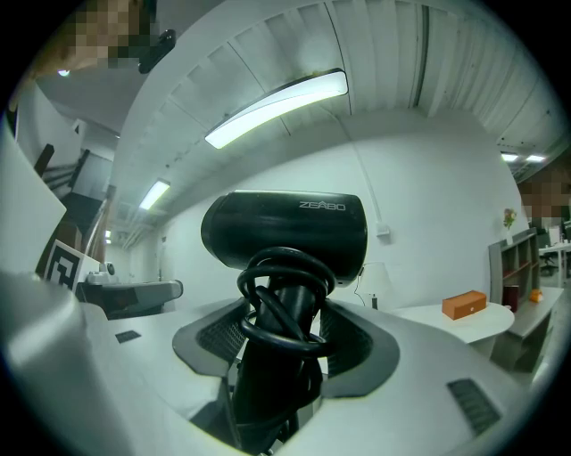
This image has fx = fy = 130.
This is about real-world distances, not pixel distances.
The distance of point (183,179) from point (251,186) is about 133 centimeters.
The distance of point (359,249) from point (209,140) is about 138 centimeters.
The distance of point (257,182) from point (324,107) is about 107 centimeters.
Point (183,179) and point (257,182) differ in depth, and the closer of them is point (257,182).
From the camera, point (258,134) is more distant than point (324,107) by 27 centimeters.
Along the camera's viewing axis, point (251,186) is 145 centimeters out.
From the camera's viewpoint, the farther of point (209,140) and point (359,249) is point (209,140).
